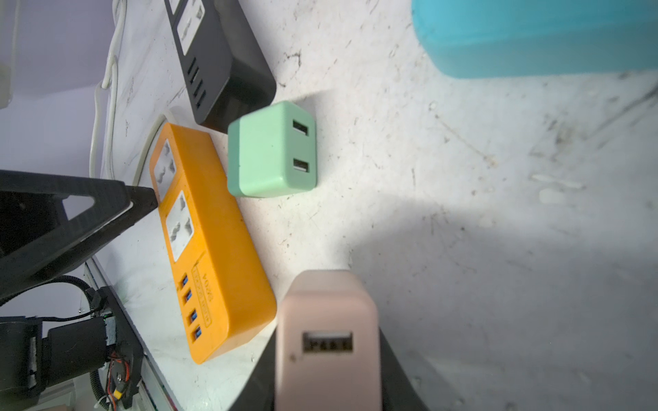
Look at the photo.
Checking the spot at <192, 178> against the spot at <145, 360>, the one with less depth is the spot at <192, 178>.
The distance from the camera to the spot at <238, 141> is 12.5 centimeters.
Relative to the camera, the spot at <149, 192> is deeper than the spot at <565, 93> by 10.6 centimeters.
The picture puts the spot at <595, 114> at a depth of 6.6 centimeters.
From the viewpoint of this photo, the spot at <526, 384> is 7.1 centimeters away.
